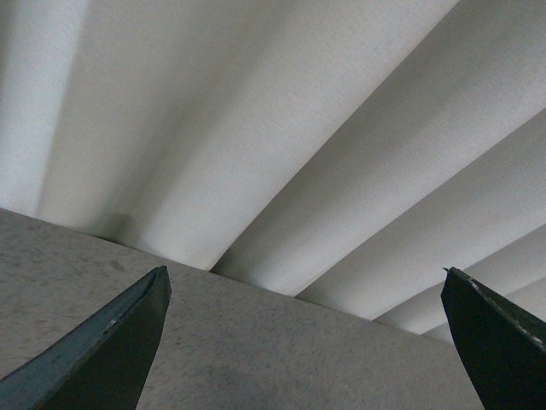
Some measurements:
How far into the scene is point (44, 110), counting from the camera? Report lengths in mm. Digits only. 235
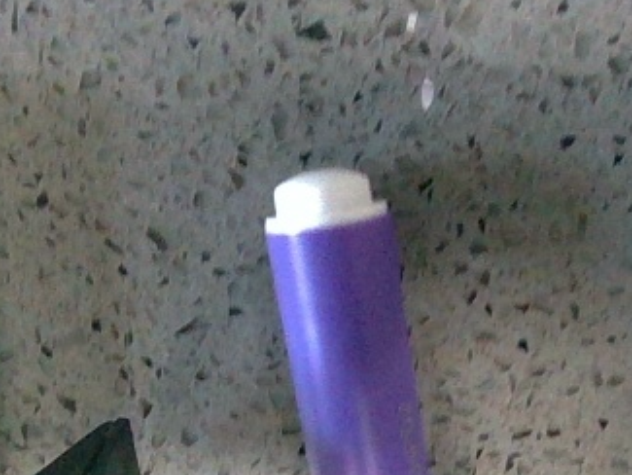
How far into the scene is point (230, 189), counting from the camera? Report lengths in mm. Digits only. 106
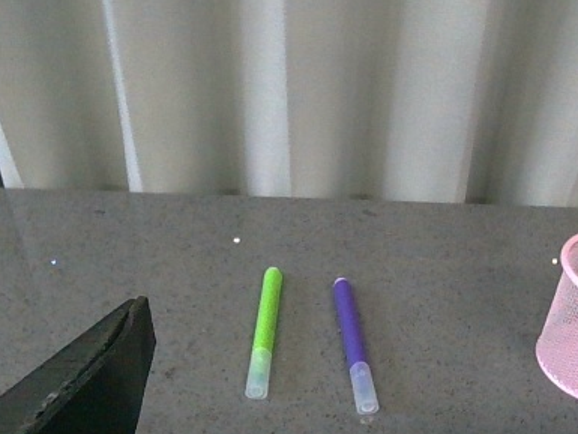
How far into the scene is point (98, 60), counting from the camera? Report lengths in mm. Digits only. 615
